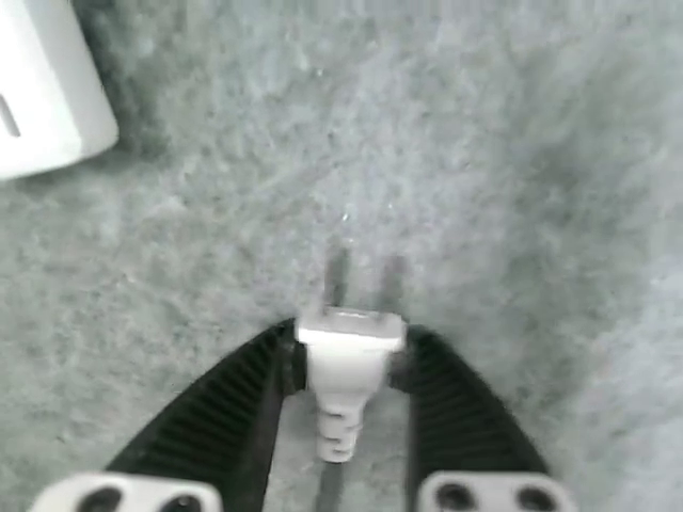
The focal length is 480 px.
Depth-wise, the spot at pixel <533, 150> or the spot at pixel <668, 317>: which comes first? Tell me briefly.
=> Looks like the spot at pixel <533, 150>.
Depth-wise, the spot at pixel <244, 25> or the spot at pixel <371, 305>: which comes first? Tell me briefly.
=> Looks like the spot at pixel <244, 25>.
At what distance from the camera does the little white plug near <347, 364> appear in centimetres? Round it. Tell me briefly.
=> Looks like 12 centimetres.
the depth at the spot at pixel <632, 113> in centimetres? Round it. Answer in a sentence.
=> Its depth is about 11 centimetres.
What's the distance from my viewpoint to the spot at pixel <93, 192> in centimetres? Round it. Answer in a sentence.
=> Its depth is about 11 centimetres.
